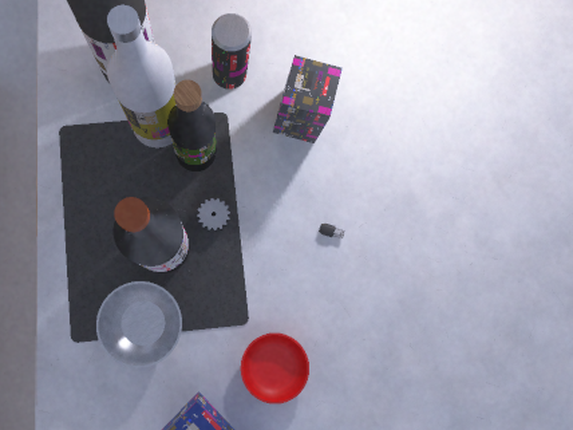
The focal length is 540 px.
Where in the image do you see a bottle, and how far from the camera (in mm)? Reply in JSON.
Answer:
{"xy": [141, 78], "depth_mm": 581}

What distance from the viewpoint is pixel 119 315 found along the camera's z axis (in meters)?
0.739

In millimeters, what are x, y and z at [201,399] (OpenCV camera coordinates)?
(-114, 247, 706)

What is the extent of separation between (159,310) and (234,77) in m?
0.352

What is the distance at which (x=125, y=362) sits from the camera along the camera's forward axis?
70.3 cm

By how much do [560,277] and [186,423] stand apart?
585 millimetres

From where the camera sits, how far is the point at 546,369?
0.815m

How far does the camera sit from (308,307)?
30.89 inches

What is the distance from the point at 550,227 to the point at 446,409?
31.7 centimetres

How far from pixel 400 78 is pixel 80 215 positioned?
0.532 m

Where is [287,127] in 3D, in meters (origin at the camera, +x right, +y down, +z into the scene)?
(-0.001, -0.126, 0.786)

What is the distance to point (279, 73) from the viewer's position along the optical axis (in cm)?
83.7

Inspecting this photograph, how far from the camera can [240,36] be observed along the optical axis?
0.696 meters

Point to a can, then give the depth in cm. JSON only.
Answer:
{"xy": [230, 50], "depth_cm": 69.5}

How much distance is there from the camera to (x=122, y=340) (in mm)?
732

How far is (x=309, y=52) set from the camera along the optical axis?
33.43 inches
